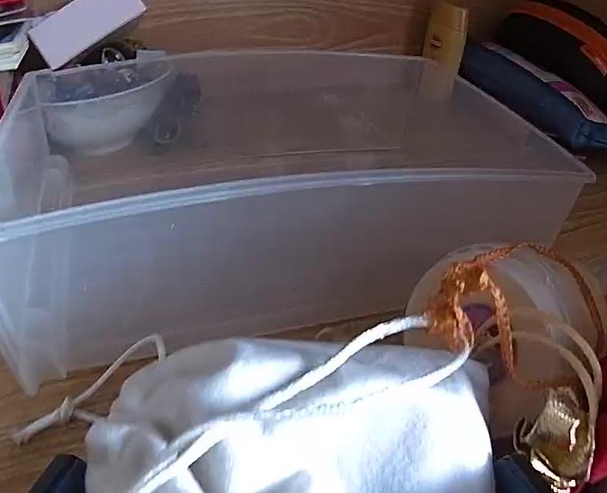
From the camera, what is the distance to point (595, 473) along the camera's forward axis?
9.4cm

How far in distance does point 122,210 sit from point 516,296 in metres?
0.119

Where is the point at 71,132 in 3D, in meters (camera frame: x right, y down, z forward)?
(-0.141, -0.075, 0.265)

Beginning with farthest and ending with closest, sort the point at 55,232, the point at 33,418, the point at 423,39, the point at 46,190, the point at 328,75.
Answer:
the point at 423,39 > the point at 328,75 > the point at 46,190 > the point at 33,418 > the point at 55,232

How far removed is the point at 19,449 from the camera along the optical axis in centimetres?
13.9

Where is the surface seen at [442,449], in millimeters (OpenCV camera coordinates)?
(30, 42, 92)

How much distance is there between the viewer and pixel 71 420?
0.500 ft

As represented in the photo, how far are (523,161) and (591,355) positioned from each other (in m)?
0.154

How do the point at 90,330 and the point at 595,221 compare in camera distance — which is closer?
the point at 90,330

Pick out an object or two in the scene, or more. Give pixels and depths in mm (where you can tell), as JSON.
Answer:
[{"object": "orange braided string", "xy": [460, 295]}, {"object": "clear plastic bin", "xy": [258, 209]}, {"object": "white bowl", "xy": [105, 108], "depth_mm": 263}]

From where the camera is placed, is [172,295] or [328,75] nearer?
[172,295]

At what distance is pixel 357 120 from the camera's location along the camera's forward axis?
32.1cm

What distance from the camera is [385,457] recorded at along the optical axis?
0.295 ft

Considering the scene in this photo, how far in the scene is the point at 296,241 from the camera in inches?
6.51

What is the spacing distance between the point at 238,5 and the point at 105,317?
31.1 centimetres

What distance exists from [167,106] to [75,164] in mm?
67

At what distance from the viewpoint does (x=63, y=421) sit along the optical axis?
0.496ft

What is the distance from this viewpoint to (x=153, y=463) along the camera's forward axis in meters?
0.080
